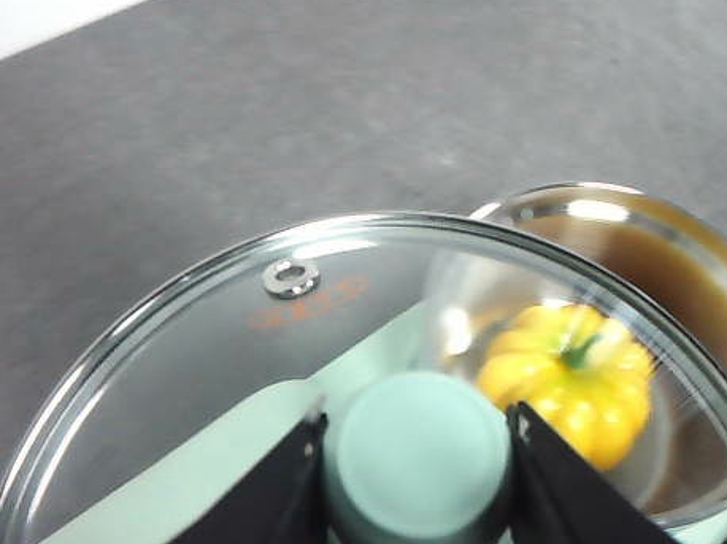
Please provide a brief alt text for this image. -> A gripper holds a clear glass lid by its pale green knob near a metal container on a dark grey surface.
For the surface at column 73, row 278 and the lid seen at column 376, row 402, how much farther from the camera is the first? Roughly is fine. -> 348 millimetres.
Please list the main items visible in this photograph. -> Glass lid, metal bowl or pot, yellow pumpkin-like object, black gripper
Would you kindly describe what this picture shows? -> A black gripper grasps the round knob of a transparent lid, through which a yellow, pumpkin-like object with a green stem can be seen.
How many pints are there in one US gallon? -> Eight pints
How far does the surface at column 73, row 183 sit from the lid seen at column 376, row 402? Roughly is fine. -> About 441 millimetres, straight-line.
